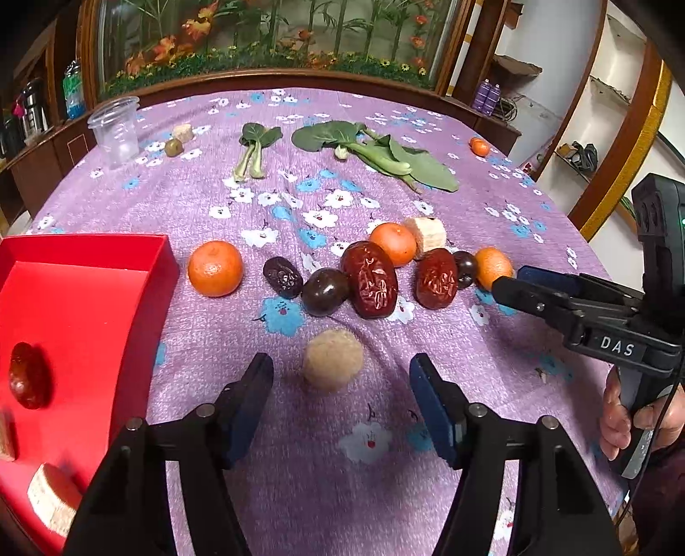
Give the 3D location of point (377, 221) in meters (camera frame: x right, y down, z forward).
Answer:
(0.030, -0.056, 0.215)

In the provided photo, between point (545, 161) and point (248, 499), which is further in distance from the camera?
point (545, 161)

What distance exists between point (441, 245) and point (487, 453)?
0.506 ft

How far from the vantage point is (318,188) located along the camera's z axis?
23.0 cm

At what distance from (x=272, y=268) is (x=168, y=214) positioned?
0.125 meters

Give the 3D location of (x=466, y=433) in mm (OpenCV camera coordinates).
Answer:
(39, 46, 67)

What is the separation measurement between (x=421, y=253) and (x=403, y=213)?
0.066 metres

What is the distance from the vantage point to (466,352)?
156mm

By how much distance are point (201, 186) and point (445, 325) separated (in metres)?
0.241

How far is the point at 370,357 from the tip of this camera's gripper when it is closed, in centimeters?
2.1

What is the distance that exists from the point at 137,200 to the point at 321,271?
20.4 cm

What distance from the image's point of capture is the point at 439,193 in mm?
276

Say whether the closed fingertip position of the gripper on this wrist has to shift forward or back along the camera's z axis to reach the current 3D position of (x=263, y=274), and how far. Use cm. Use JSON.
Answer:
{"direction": "forward", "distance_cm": 2.4}

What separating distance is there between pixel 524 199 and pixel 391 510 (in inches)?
18.02

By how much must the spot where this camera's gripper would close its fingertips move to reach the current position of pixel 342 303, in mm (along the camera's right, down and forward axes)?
(1, -26, 19)

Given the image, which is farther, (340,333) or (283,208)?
(283,208)

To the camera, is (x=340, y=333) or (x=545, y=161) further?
(x=545, y=161)

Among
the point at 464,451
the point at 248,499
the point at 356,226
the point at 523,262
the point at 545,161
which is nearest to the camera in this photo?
the point at 464,451

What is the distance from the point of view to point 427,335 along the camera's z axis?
0.160 m

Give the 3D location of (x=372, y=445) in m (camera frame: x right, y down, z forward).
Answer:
(0.015, 0.078, 0.114)

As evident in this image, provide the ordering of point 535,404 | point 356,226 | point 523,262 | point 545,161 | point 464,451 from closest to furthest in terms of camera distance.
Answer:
point 464,451 < point 535,404 < point 356,226 < point 523,262 < point 545,161

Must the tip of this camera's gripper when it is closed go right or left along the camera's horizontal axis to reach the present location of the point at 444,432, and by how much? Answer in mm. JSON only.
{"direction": "right", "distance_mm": 34}

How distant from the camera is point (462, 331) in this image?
0.165 m

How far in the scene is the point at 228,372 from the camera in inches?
4.89

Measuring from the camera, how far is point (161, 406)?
0.337 ft

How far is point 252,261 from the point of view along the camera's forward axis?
0.559 ft

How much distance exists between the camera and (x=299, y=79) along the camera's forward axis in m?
0.886
